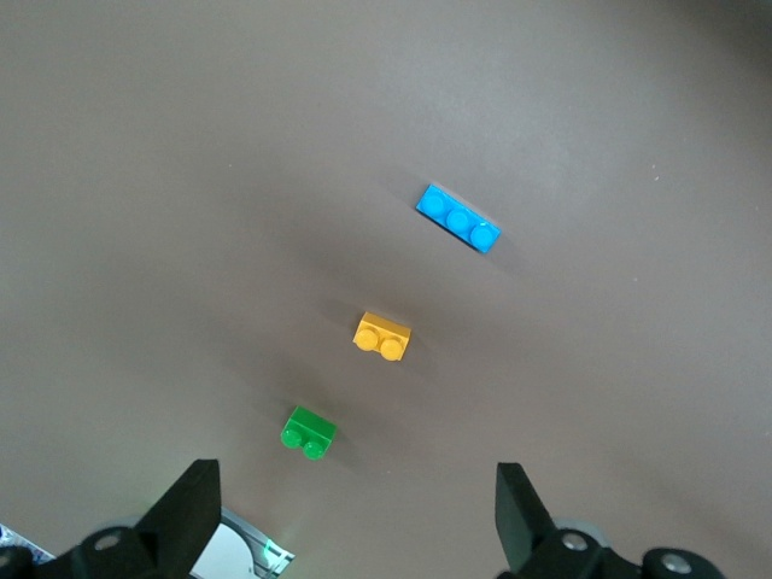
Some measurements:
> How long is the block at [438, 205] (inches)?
The longest visible dimension of the block at [438, 205] is 3.6 inches.
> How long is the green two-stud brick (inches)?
The longest visible dimension of the green two-stud brick is 2.5 inches.
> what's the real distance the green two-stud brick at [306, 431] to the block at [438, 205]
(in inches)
The estimated distance from the block at [438, 205] to the green two-stud brick at [306, 431] is 13.0 inches.
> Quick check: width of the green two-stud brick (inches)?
In reality, the green two-stud brick is 1.7 inches wide.
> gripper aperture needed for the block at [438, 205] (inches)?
The real width of the block at [438, 205] is roughly 1.3 inches.
